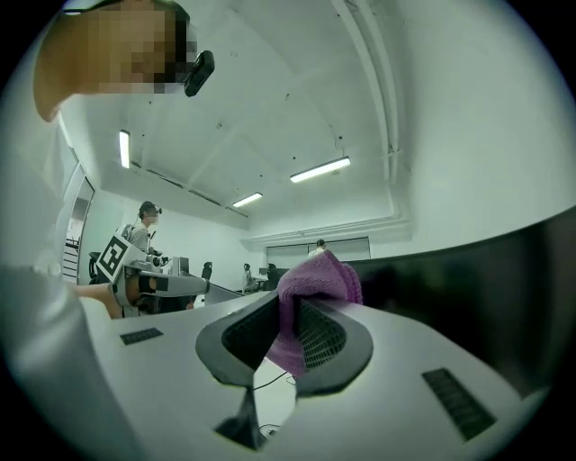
Which one is closer up, the spot at pixel (337, 161) or the spot at pixel (408, 244)?
A. the spot at pixel (337, 161) B. the spot at pixel (408, 244)
A. the spot at pixel (337, 161)
Which one is closer up, the spot at pixel (400, 247) or the spot at pixel (253, 219)?
A. the spot at pixel (400, 247) B. the spot at pixel (253, 219)
A. the spot at pixel (400, 247)
Which one is closer up, the spot at pixel (359, 205) or the spot at pixel (217, 135)?
A. the spot at pixel (359, 205) B. the spot at pixel (217, 135)
B. the spot at pixel (217, 135)
What's the 3D distance the spot at pixel (264, 169) to the spot at pixel (217, 135)?
A. 2.37 metres B. 1.39 metres C. 0.81 metres D. 0.48 metres
B. 1.39 metres
Give me the range from the camera to the spot at pixel (264, 169).
A. 3.31 metres B. 5.25 metres
A. 3.31 metres
